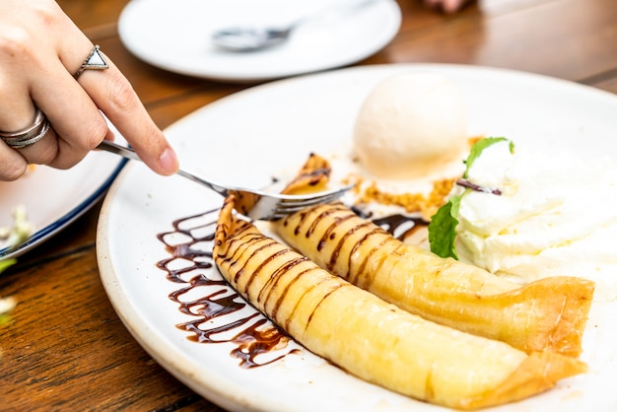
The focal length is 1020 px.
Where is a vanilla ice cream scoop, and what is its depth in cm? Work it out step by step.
Location: (411, 126)
Endpoints: (358, 159), (461, 95)
Apparent size = sqrt((461 - 358)^2 + (159 - 95)^2) = 121 px
Physical size ≈ 5.7 cm
Depth = focal length * physical size / apparent size = 1020 * 5.7 / 121 = 48.0 cm
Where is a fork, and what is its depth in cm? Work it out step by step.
Location: (244, 195)
Endpoints: (97, 148), (339, 197)
Apparent size = sqrt((339 - 97)^2 + (197 - 148)^2) = 247 px
Physical size ≈ 10.3 cm
Depth = focal length * physical size / apparent size = 1020 * 10.3 / 247 = 42.5 cm
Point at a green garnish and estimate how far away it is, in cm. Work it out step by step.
Location: (452, 206)
Endpoints: (435, 253), (488, 137)
Apparent size = sqrt((488 - 435)^2 + (253 - 137)^2) = 128 px
Physical size ≈ 5.0 cm
Depth = focal length * physical size / apparent size = 1020 * 5.0 / 128 = 39.8 cm
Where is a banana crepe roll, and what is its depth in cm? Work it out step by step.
Location: (443, 283)
Endpoints: (274, 224), (582, 333)
Apparent size = sqrt((582 - 274)^2 + (333 - 224)^2) = 327 px
Physical size ≈ 11.9 cm
Depth = focal length * physical size / apparent size = 1020 * 11.9 / 327 = 37.1 cm
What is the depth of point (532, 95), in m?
0.496
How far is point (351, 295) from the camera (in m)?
0.362
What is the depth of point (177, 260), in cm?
40.1
